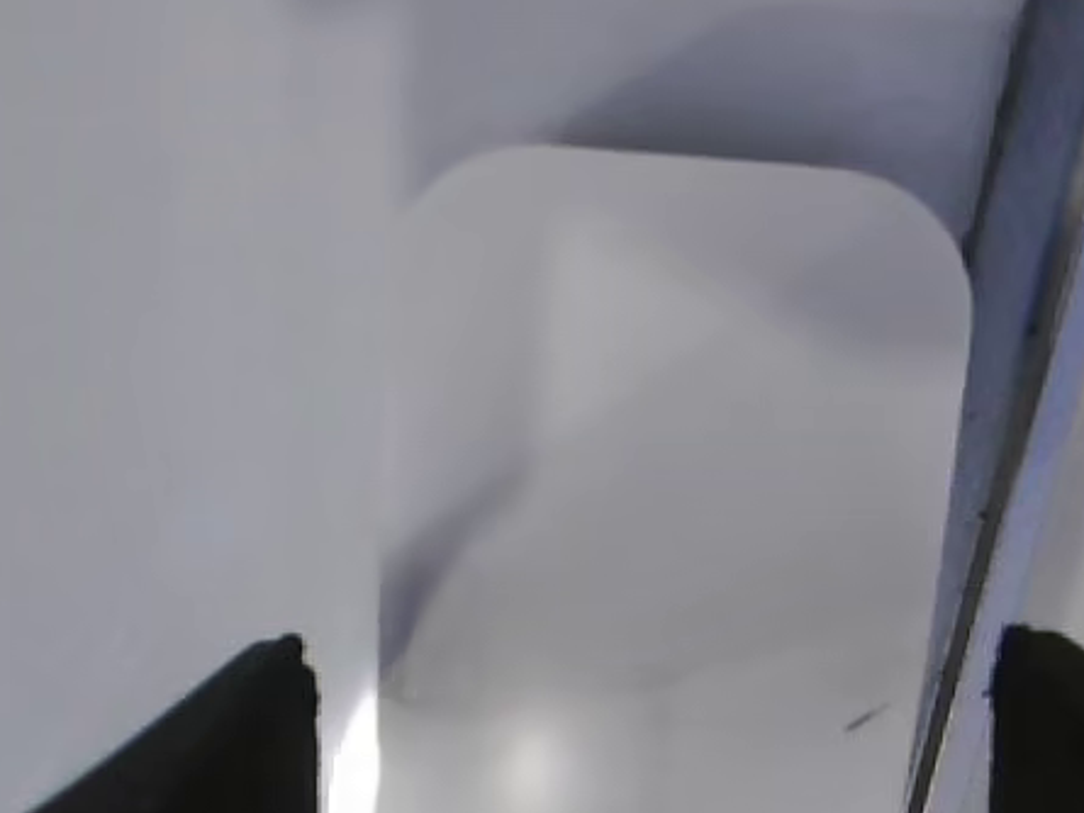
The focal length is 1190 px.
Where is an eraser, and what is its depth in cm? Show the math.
Position in the image: (666, 653)
Edge pixels: (380, 611), (927, 643)
Apparent span = √((927 − 380)² + (643 − 611)²) = 548 px
Actual span ≈ 6.4 cm
Distance from the camera = focal length × actual span / apparent span = 1190 × 6.4 / 548 = 13.9 cm
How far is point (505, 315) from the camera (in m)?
0.132
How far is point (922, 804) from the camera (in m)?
0.179
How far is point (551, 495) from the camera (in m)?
0.136
